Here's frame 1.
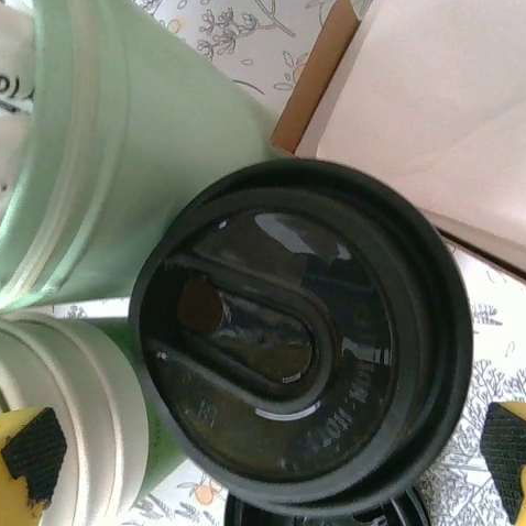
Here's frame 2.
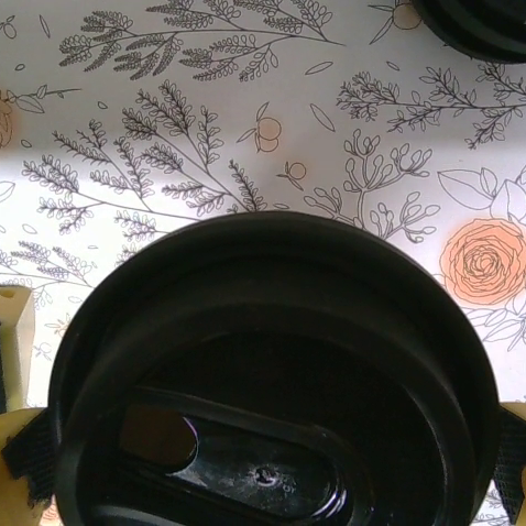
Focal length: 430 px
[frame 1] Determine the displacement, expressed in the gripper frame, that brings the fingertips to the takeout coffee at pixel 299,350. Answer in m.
0.006 m right, 0.014 m up and 0.008 m forward.

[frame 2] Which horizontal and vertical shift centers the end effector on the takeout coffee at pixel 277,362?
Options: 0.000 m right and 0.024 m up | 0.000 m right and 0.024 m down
0.000 m right and 0.024 m up

